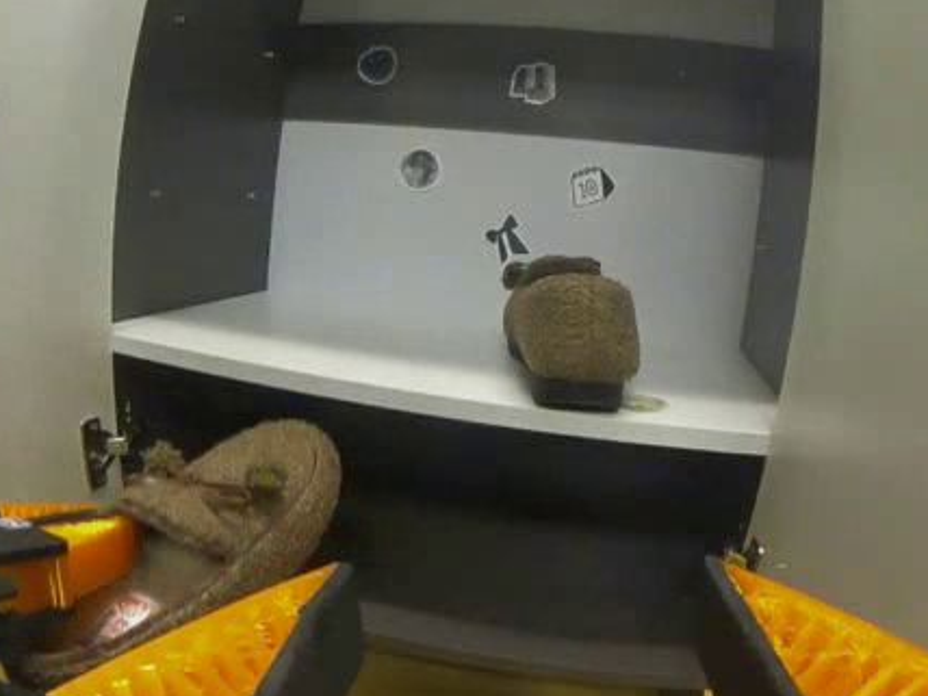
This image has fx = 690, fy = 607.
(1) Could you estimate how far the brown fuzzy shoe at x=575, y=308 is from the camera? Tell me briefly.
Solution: It's 15.7 inches away.
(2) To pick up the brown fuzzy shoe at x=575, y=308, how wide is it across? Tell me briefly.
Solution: Looks like 3.2 inches.
